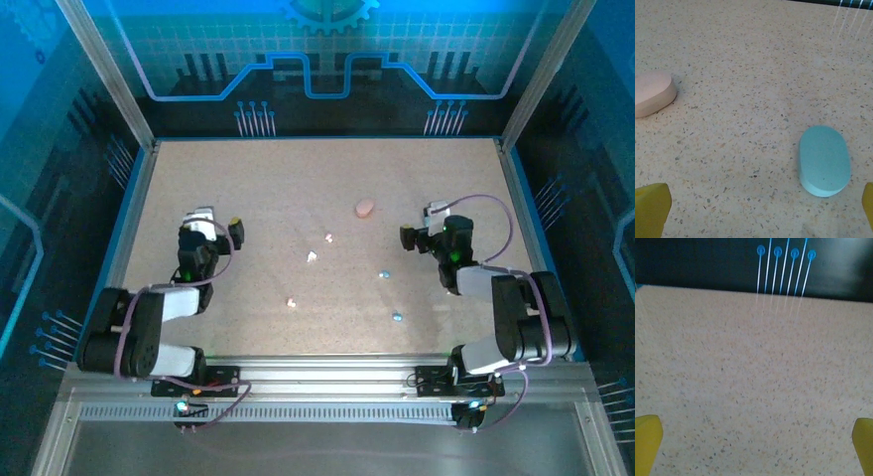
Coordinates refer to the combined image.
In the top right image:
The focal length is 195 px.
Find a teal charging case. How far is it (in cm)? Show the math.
Pixel: (824, 159)
Opposite edges: (824, 126), (824, 197)
Size in the image = 197 - 126 = 71 px
Physical size ≈ 6.0 cm
Distance from the camera = focal length · physical size / size in the image = 195 · 6.0 / 71 = 16.5 cm
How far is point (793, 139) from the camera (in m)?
0.194
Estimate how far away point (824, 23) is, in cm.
32.3
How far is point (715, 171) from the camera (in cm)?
17.4
